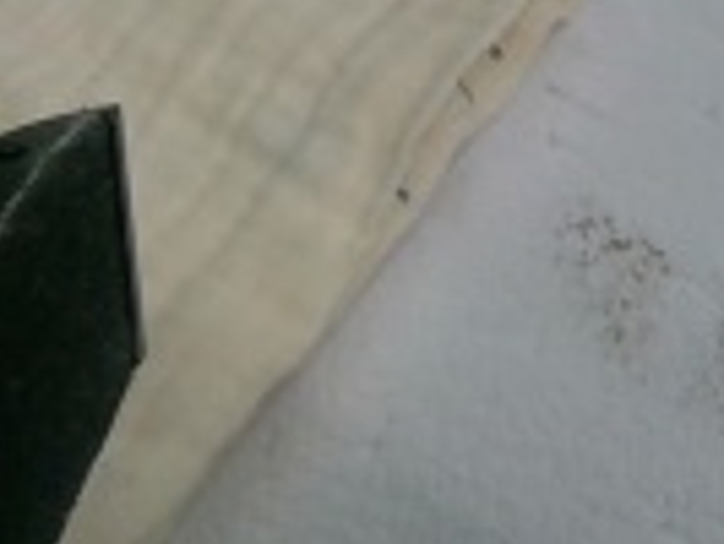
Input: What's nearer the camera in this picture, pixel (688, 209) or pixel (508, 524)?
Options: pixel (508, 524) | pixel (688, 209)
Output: pixel (508, 524)
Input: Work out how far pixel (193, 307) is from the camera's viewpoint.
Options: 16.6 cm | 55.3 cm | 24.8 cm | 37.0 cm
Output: 16.6 cm
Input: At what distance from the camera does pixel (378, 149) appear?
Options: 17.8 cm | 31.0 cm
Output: 17.8 cm
